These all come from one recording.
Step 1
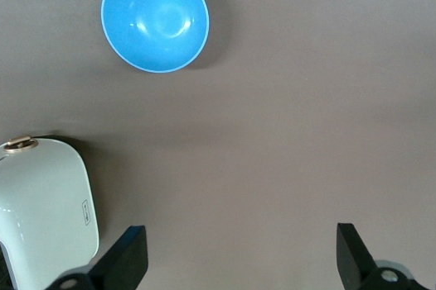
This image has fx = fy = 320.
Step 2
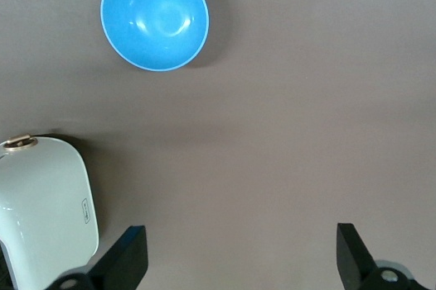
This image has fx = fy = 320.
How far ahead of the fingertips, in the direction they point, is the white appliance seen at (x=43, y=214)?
The white appliance seen at (x=43, y=214) is 0.235 m ahead.

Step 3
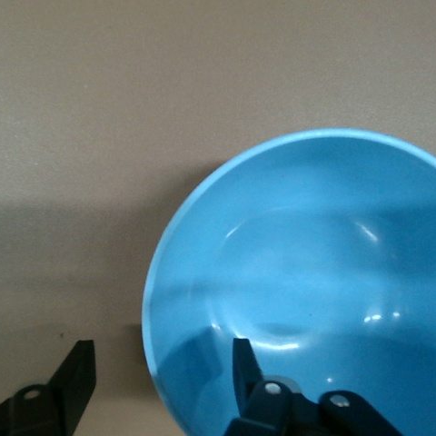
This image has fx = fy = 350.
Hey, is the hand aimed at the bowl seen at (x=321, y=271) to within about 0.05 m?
No.

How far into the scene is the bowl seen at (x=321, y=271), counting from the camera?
0.174 m, roughly.

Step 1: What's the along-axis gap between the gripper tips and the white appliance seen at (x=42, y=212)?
Looks like 0.234 m.

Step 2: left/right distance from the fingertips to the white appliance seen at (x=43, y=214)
Maybe 0.273 m left.

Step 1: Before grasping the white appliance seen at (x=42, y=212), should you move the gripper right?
No.

